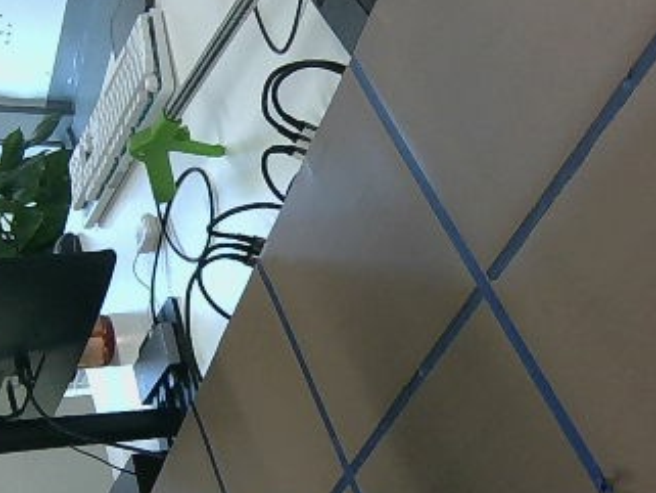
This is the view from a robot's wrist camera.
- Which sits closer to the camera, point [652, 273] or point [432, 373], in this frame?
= point [652, 273]
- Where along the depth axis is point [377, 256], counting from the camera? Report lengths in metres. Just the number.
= 0.741
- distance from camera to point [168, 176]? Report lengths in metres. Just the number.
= 1.166
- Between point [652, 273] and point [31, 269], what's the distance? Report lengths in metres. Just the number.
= 0.744
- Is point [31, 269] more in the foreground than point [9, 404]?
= yes
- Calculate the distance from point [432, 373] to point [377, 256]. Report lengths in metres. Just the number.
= 0.108
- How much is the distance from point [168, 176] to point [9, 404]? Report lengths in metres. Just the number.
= 0.390
